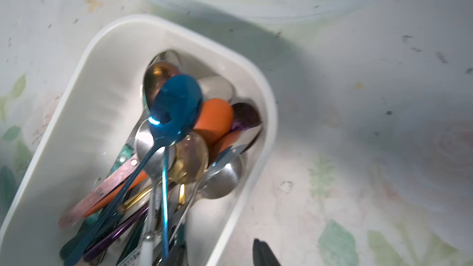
Query: Identify whether the storage box at pixel x=46, y=194 is left or right of the gripper in the image. Return JSON.
Result: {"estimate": "left"}
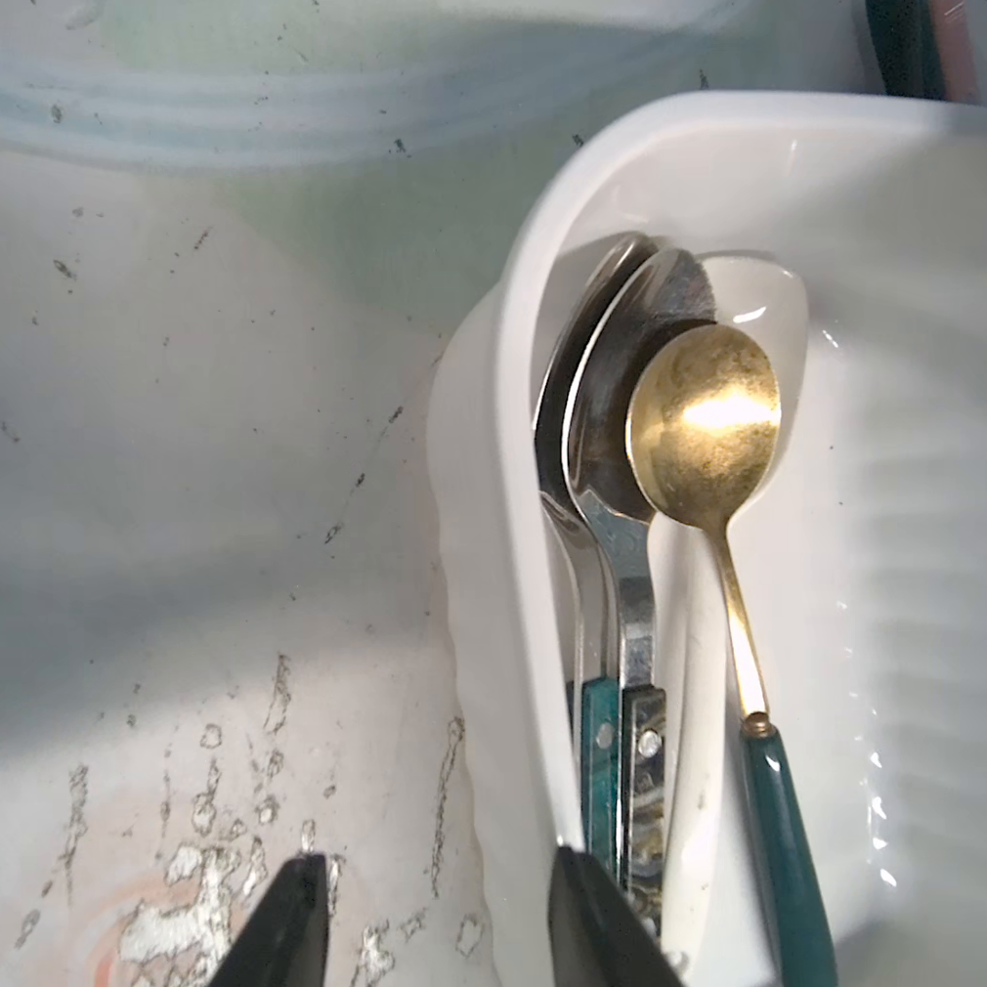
Query: Identify whether the gold spoon at pixel x=707, y=423 is left or right of the gripper in the image. Return JSON.
Result: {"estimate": "right"}
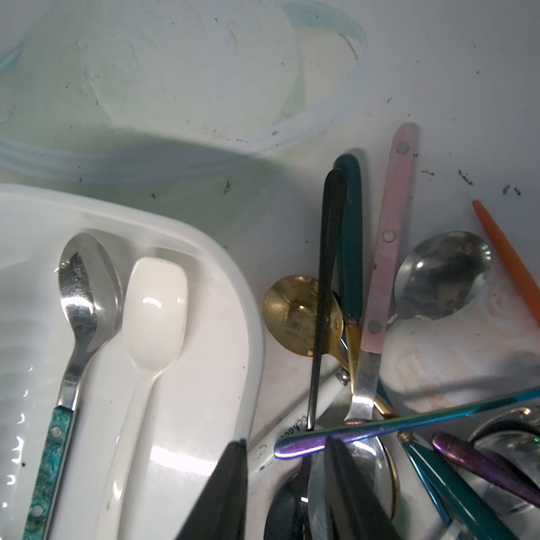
Query: Identify whether the teal-handled silver spoon at pixel x=85, y=289 is left or right of the gripper in the image. Return JSON.
Result: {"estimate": "left"}
